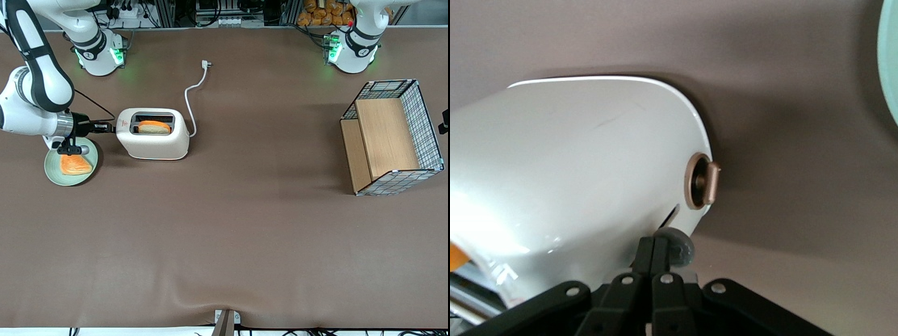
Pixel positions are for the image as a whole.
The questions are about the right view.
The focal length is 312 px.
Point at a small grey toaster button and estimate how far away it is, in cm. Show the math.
Pixel: (681, 244)
Opposite edges: (667, 227), (687, 264)
Size in pixels = √((687 - 667)² + (264 - 227)²) = 42 px
Physical size ≈ 2.1 cm
Distance from the camera = focal length · physical size / size in pixels = 312 · 2.1 / 42 = 15.6 cm
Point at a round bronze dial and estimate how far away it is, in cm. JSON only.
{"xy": [702, 181], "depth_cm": 21.5}
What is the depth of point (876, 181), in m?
0.203
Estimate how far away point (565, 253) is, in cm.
13.0
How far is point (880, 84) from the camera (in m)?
0.175
